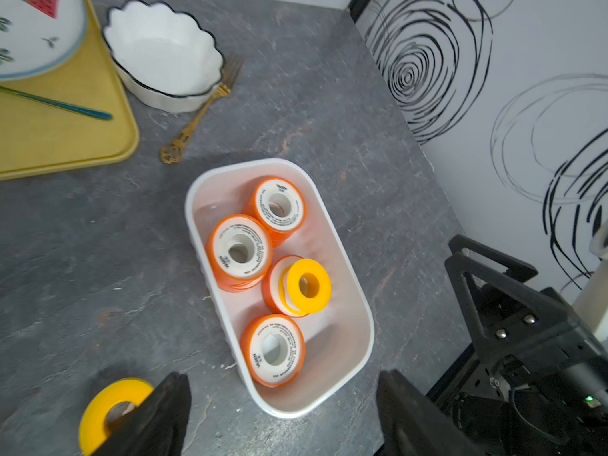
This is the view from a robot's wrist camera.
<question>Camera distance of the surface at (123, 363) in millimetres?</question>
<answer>242mm</answer>
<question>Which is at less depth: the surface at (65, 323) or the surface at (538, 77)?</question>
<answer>the surface at (65, 323)</answer>
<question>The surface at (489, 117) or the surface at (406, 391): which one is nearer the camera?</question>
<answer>the surface at (406, 391)</answer>
